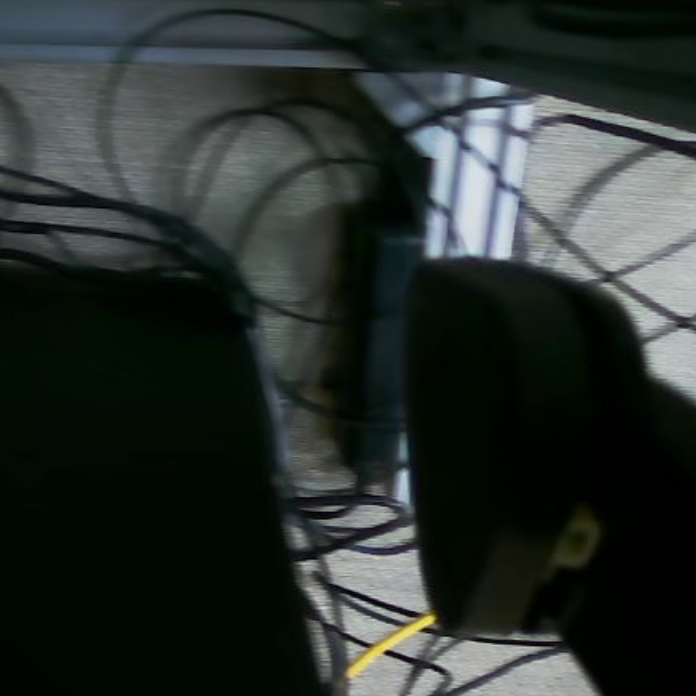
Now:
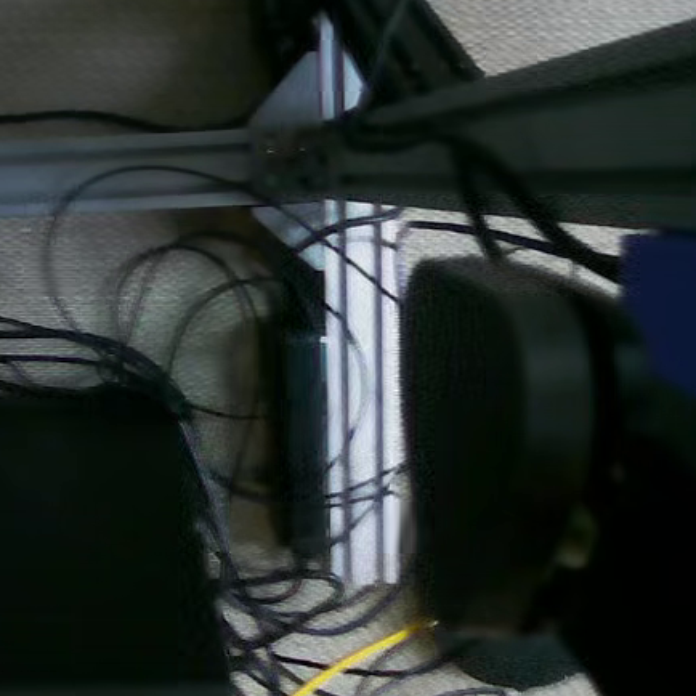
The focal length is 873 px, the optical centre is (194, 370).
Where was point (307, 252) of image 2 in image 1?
[417, 134]
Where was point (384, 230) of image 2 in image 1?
[514, 115]
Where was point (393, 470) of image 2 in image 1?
hidden
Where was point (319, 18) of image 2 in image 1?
out of view
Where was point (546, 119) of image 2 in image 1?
out of view
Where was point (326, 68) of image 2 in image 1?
out of view
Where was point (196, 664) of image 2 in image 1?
out of view
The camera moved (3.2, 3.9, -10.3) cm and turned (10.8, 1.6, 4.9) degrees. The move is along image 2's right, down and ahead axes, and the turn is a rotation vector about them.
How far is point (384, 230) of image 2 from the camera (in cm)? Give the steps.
In image 1: (514, 115)
Lens distortion: small
Corrected for the turn = (514, 115) rotated by (-10.8, -1.6, -4.9) degrees = (460, 264)
Disparity in x = 460 - 384 = 76 px
Pixels from centre = 460 - 194 = 266 px
Depth = (focal length * move right - pixels from centre * move ahead) / disparity = (873 * 3.2 - 266 * (-10.3)) / 76 = (2793.6 - (-2739.8)) / 76 = 5533.4 / 76 = 72.8 cm
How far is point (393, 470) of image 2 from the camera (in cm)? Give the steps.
In image 1: hidden, so can't triangulate
Depth by eye ~ 78.2 cm
